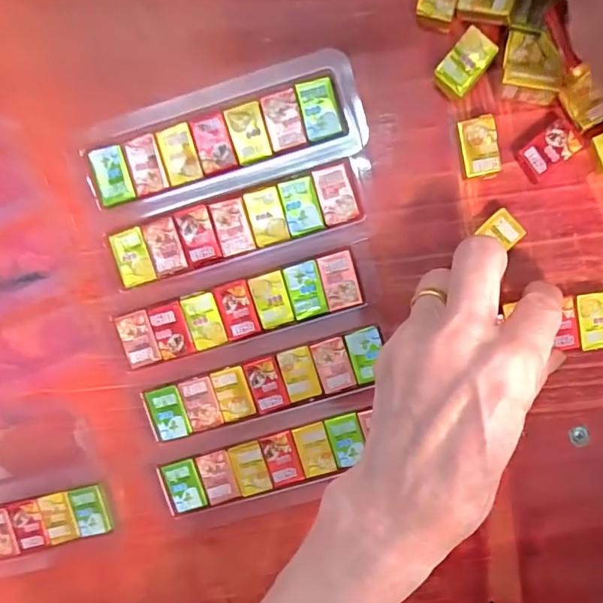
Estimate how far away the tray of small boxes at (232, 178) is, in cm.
22.5
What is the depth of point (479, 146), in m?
0.216
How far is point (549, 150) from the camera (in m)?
0.215
